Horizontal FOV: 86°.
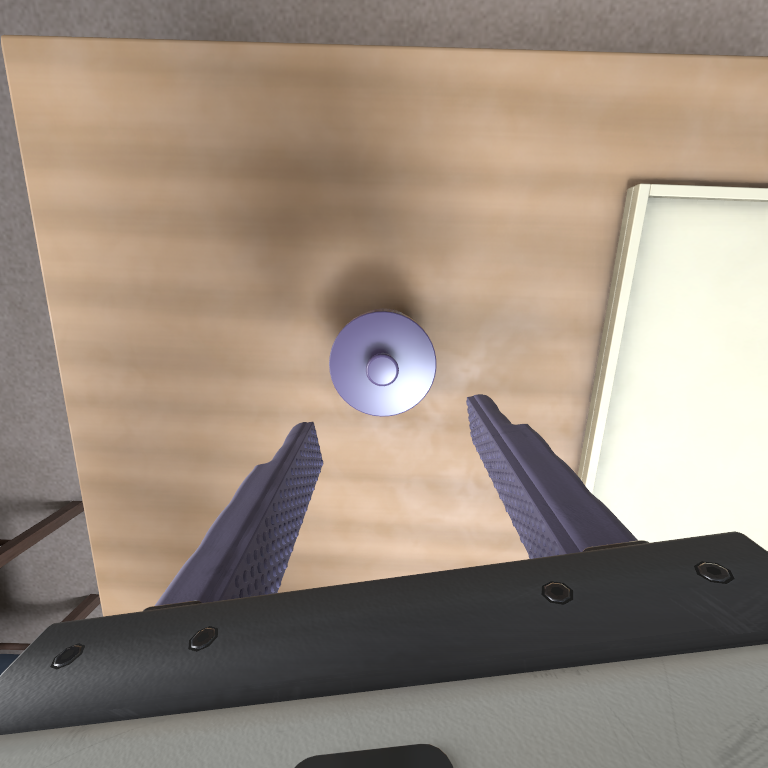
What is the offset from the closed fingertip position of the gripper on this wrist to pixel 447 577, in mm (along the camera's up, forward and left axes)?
(-10, -135, -7)

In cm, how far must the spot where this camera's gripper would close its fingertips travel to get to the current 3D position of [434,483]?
18.6

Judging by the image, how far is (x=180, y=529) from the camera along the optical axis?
1.283 feet

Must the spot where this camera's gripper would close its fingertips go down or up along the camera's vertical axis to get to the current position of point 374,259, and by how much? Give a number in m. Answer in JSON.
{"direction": "up", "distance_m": 0.123}

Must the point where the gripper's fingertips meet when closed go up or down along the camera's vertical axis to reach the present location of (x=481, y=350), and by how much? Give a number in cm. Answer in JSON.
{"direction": "up", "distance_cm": 5.2}

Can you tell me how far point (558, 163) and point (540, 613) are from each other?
0.334m

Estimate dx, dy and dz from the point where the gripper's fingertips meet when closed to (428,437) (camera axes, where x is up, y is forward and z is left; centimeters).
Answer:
(-2.4, 15.6, -3.5)

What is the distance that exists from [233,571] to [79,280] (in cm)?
33.9

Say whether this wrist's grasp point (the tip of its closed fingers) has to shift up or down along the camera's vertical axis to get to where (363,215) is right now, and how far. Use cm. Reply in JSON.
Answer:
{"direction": "up", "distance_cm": 15.5}

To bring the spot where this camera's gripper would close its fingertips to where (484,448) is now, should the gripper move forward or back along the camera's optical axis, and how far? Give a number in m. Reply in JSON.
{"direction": "back", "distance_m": 0.039}

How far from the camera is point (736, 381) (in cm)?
33.7

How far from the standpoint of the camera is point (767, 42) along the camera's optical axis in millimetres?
996

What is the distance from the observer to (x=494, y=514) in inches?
15.05

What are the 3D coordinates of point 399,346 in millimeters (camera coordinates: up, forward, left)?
(25, 271, -10)

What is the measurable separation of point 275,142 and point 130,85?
11.0 centimetres

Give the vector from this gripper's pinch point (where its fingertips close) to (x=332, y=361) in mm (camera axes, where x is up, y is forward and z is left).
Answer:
(39, 67, 39)

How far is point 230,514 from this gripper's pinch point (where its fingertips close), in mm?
97

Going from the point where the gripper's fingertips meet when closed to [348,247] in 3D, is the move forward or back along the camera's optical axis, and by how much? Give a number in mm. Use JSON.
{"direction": "forward", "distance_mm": 116}

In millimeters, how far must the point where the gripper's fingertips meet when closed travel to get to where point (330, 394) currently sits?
157

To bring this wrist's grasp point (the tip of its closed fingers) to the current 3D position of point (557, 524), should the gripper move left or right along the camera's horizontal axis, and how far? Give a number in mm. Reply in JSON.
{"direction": "right", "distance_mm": 37}
